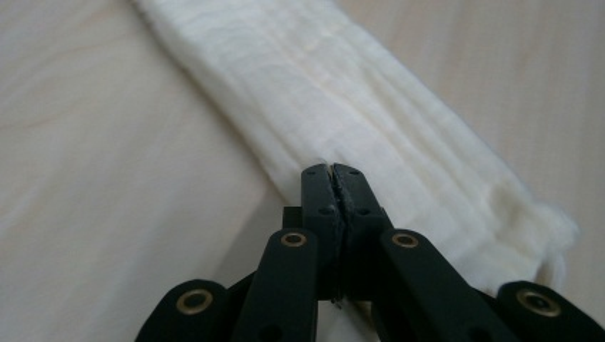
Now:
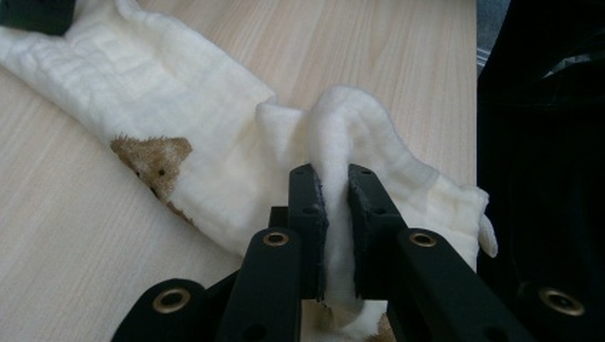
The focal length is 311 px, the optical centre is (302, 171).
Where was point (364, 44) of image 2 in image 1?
[510, 47]
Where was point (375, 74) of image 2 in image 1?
[524, 85]
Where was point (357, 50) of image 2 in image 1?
[502, 53]
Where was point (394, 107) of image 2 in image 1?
[546, 127]
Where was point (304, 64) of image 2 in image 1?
[443, 64]
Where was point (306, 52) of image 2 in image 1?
[444, 49]
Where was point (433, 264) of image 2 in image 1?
on the gripper
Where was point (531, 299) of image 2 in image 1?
on the gripper
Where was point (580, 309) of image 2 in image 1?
on the gripper
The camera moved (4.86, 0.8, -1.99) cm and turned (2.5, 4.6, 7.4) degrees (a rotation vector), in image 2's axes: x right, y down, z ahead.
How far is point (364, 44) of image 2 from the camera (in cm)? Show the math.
Match in image 1: (510, 47)
Lens distortion: small
With the camera's turn undone = (510, 47) rotated by (-2.5, -4.6, -7.4) degrees = (457, 45)
Shift in x = 457 - 364 = 93 px
Pixels from centre = 457 - 302 = 155 px
Depth = (focal length · move right - pixels from centre · move ahead) / shift = (311 · 4.86 - 155 · (-1.99)) / 93 = (1511.46 - (-308.45)) / 93 = 1819.91 / 93 = 19.6 cm
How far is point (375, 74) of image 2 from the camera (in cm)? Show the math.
Match in image 1: (524, 85)
Lens distortion: small
With the camera's turn undone = (524, 85) rotated by (-2.5, -4.6, -7.4) degrees = (475, 79)
Shift in x = 475 - 375 = 100 px
Pixels from centre = 475 - 302 = 173 px
Depth = (focal length · move right - pixels from centre · move ahead) / shift = (311 · 4.86 - 173 · (-1.99)) / 100 = (1511.46 - (-344.27)) / 100 = 1855.73 / 100 = 18.6 cm
